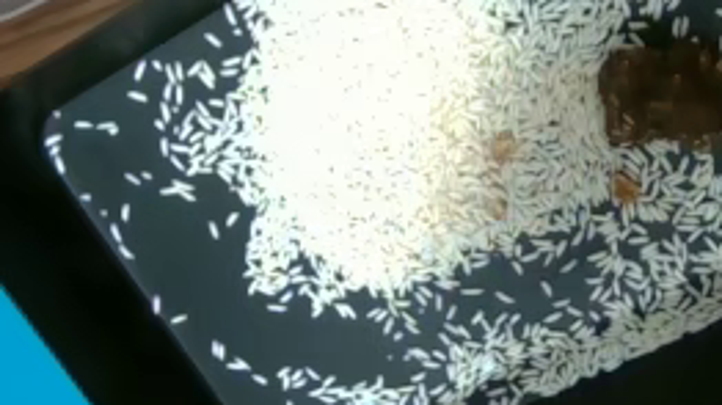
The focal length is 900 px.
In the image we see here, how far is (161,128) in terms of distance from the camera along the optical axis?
0.985 feet

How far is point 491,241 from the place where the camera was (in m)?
0.290

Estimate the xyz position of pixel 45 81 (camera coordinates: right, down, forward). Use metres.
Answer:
(-0.094, -0.037, 0.286)

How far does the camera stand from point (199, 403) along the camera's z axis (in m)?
0.327

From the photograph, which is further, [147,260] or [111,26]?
[147,260]

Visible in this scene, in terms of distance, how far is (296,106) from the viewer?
0.288m

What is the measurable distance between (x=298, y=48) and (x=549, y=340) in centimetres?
12.6

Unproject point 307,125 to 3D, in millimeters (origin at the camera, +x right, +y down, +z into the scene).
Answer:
(-16, -25, 289)

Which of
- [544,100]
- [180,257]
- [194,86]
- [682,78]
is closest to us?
[682,78]

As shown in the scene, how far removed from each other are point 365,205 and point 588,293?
79mm

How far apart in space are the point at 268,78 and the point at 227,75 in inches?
0.52

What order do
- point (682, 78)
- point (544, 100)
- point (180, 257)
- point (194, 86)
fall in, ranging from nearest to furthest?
point (682, 78), point (544, 100), point (194, 86), point (180, 257)

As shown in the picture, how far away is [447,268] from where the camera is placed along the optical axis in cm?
29.6

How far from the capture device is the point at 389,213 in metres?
0.294

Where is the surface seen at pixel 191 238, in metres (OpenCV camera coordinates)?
(-0.055, 0.012, 0.312)

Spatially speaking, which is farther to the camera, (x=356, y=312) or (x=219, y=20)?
(x=356, y=312)

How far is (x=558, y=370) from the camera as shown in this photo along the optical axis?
0.990 ft

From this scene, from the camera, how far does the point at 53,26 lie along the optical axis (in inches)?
11.73

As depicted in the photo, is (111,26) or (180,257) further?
(180,257)

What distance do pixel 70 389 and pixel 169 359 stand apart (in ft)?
0.142

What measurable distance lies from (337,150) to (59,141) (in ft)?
0.305

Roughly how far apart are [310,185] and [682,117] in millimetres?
120

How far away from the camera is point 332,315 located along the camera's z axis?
1.020 feet
